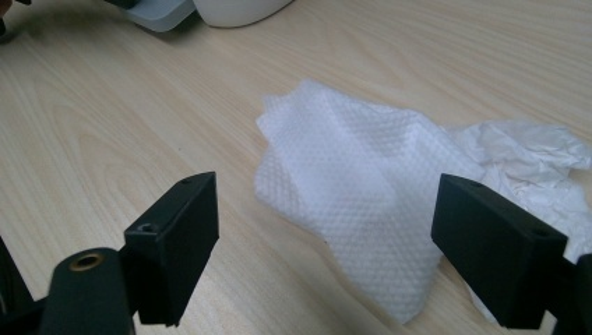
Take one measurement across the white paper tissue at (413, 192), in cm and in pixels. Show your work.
Real span ≈ 9.3 cm
Edges: (389, 312), (428, 119)
Apparent span = √((428 − 389)² + (312 − 119)²) = 197 px
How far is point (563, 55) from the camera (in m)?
0.195
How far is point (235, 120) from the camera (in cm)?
20.0
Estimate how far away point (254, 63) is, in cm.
22.2
